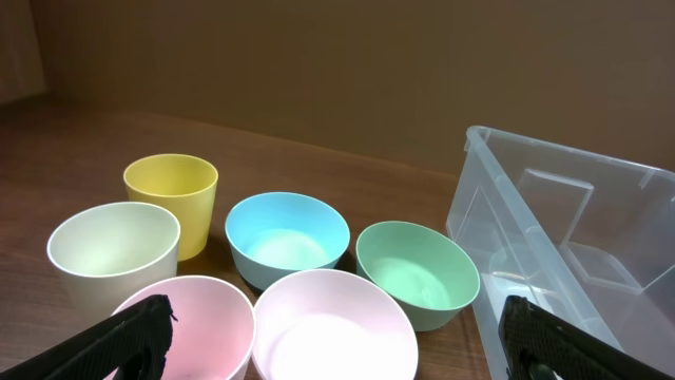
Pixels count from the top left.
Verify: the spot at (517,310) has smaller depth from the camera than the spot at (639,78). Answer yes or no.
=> Yes.
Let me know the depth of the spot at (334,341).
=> 27.6 cm.
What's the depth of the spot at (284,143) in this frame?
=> 60.6 cm.
